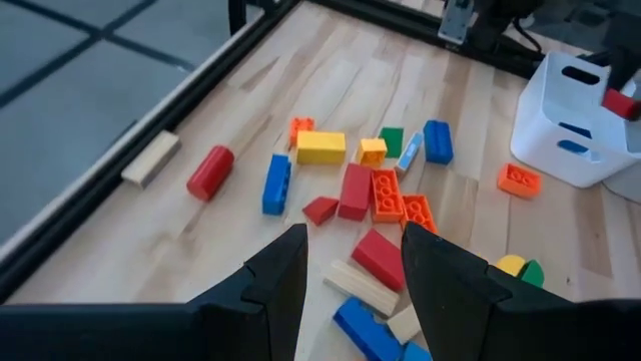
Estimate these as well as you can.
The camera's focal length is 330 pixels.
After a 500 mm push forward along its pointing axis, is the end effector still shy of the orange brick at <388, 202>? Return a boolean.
false

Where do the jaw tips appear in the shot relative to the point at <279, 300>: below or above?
above

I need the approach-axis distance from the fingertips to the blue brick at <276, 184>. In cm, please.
24 cm

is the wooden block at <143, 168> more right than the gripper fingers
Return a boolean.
false

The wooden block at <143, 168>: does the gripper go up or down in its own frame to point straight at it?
down

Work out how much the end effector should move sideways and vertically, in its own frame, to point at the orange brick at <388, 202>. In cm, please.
7 cm to the right and 10 cm down

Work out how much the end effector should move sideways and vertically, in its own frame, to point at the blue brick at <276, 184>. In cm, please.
6 cm to the left and 7 cm down

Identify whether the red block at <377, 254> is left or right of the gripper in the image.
right

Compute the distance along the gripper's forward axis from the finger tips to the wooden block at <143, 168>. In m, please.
0.26 m

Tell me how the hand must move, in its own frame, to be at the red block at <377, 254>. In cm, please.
4 cm to the right, 13 cm down and 19 cm forward

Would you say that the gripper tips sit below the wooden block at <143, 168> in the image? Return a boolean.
true

